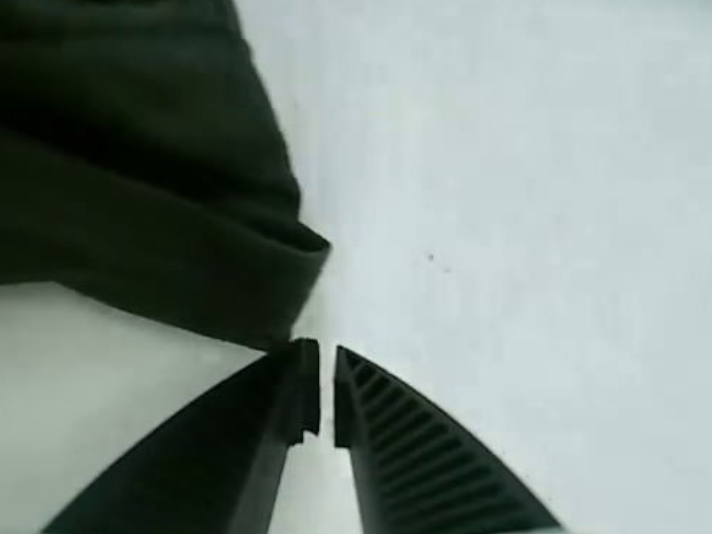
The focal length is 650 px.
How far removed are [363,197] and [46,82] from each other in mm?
59

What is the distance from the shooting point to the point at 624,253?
0.136 m

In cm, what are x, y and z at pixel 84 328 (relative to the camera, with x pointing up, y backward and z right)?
(-1.2, -13.0, -5.4)

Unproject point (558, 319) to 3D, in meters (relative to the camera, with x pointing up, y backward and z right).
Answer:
(-0.011, -0.139, 0.043)

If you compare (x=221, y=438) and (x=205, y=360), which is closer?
(x=221, y=438)

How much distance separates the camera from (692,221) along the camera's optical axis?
0.136 m

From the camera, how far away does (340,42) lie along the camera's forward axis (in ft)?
0.397

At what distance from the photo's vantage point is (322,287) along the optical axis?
0.132m

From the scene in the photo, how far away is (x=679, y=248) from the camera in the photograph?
0.137 m

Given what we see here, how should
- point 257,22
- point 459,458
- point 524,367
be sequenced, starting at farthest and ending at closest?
point 524,367 > point 257,22 > point 459,458

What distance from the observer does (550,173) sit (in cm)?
13.1

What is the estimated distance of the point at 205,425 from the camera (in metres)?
0.105

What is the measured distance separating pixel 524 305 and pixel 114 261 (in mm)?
83

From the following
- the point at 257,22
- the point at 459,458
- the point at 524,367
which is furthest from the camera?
the point at 524,367

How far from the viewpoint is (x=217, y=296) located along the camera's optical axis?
126 mm

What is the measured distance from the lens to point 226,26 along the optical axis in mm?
113

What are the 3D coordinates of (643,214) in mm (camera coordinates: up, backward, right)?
(11, -135, 59)

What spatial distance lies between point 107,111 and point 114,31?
13 mm

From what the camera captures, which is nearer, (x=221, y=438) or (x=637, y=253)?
(x=221, y=438)

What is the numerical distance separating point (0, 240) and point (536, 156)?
10.2cm

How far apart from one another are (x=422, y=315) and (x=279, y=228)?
36 mm

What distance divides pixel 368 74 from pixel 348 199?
24 millimetres

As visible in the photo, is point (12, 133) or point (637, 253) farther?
point (637, 253)
